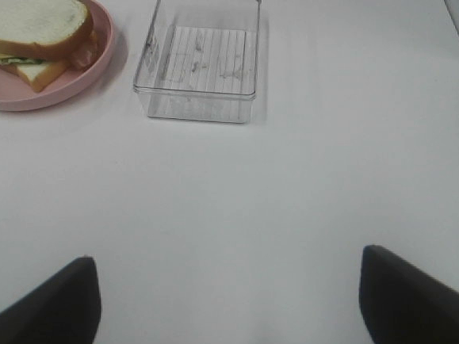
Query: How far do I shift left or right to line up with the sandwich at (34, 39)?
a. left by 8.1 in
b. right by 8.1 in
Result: a
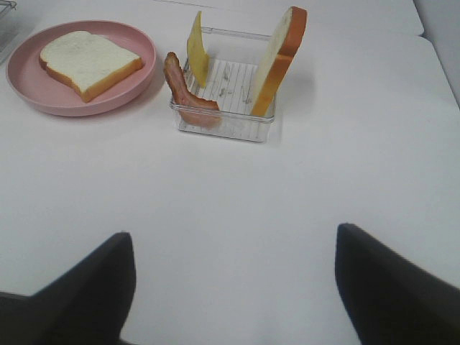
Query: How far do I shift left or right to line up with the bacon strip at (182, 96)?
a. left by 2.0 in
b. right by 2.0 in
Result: a
